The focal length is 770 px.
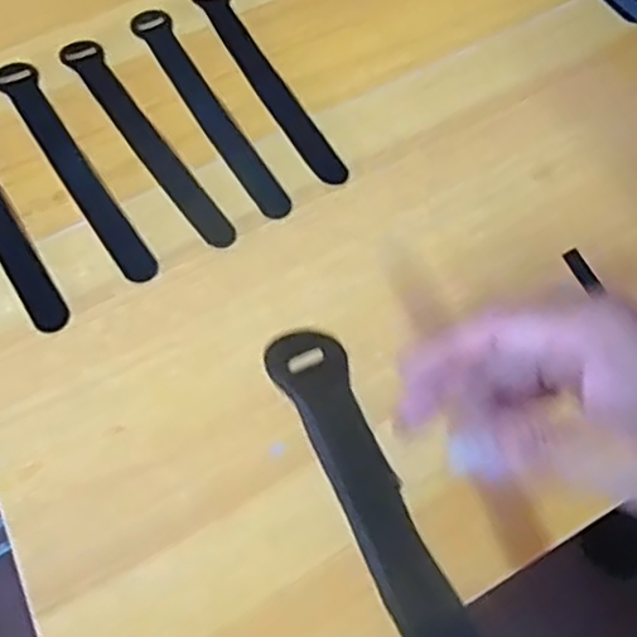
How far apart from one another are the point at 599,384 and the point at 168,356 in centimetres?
26.3

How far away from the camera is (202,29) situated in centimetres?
53.6

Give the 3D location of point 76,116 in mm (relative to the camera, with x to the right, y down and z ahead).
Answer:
(-157, -135, 527)

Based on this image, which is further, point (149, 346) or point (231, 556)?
point (149, 346)

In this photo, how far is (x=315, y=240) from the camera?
470mm

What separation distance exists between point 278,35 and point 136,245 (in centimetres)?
18.4

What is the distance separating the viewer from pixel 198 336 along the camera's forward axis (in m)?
0.459

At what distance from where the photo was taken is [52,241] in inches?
19.49

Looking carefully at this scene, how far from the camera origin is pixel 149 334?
46.3cm

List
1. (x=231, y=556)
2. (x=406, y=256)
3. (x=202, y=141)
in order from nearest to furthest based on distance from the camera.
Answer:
(x=231, y=556) → (x=406, y=256) → (x=202, y=141)

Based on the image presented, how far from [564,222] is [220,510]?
0.823 feet

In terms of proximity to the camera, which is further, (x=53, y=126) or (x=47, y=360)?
(x=53, y=126)

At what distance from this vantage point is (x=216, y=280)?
1.540 ft

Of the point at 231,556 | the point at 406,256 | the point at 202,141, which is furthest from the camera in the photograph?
the point at 202,141

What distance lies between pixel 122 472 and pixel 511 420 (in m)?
0.217

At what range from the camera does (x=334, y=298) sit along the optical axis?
0.456 meters

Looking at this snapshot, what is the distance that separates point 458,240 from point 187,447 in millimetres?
191

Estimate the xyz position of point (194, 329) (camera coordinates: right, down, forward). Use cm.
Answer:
(-6.8, 0.4, 46.1)

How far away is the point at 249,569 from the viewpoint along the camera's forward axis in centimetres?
40.0

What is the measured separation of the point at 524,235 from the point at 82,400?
0.873ft

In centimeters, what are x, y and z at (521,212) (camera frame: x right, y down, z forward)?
(12.5, -6.5, 45.7)

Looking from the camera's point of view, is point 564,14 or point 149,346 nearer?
point 149,346

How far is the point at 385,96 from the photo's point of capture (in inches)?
20.02
